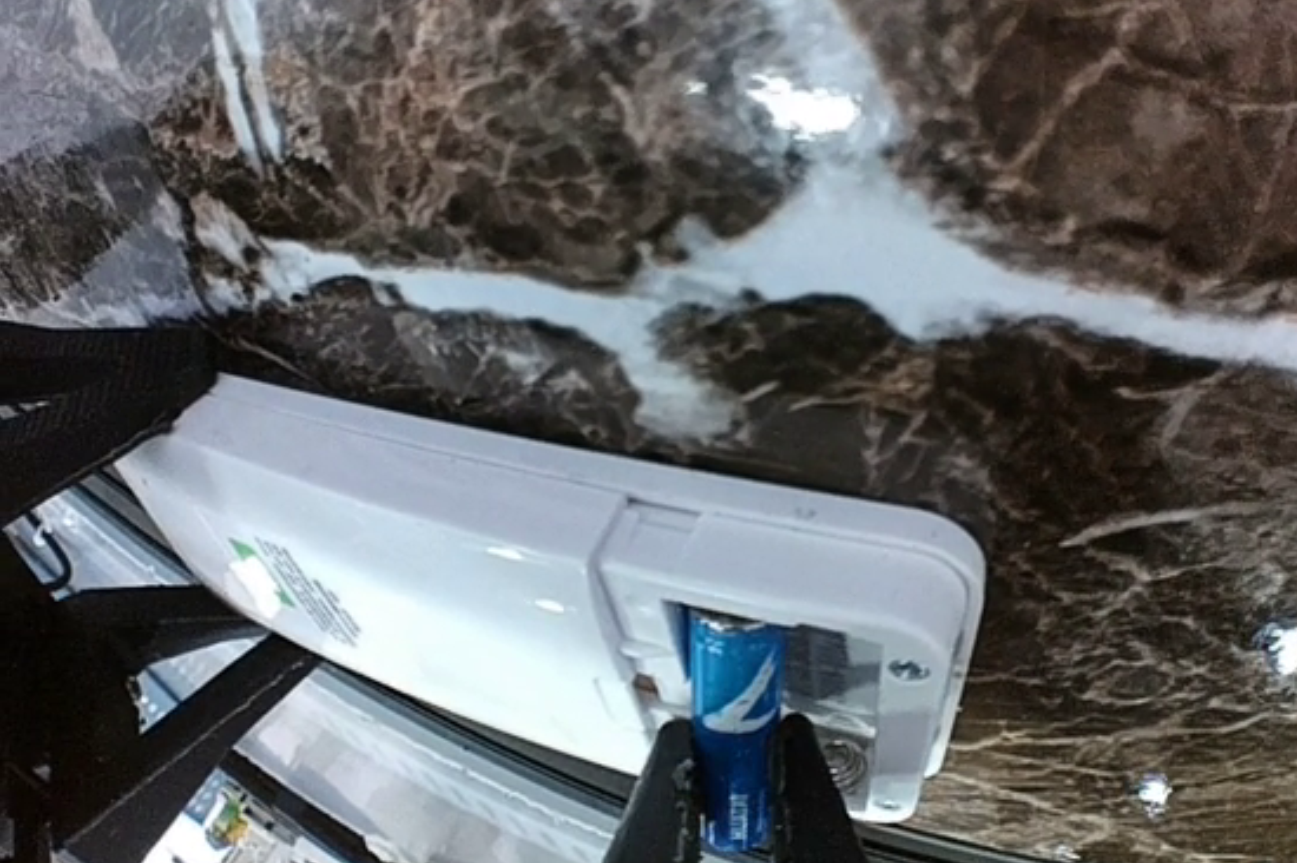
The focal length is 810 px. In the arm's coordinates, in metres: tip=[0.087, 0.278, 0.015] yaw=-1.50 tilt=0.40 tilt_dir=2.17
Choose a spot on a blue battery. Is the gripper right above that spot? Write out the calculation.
Blue battery: at (734, 654)
Spot straight below the gripper: (733, 748)
Error right in the image ≈ 0.001 m
Error up in the image ≈ 0.027 m
Image right, in the arm's axes = (cos(yaw), sin(yaw)) = (cos(-1.50), sin(-1.50)) = (0.071, -0.997)
Image up, in the arm's axes = (-sin(yaw), cos(yaw)) = (0.997, 0.071)
Move = error right × image right + error up × image up = 0.001 × (0.071, -0.997) + 0.027 × (0.997, 0.071) = (0.027, 0.001) m
New position = tip + move = (0.087, 0.278) + (0.027, 0.001) = (0.114, 0.279) m
Length of the move = √(0.027² + 0.001²) = 0.027 m
Lined up (within 0.02 m)? 0.027 ≥ 0.02, so no
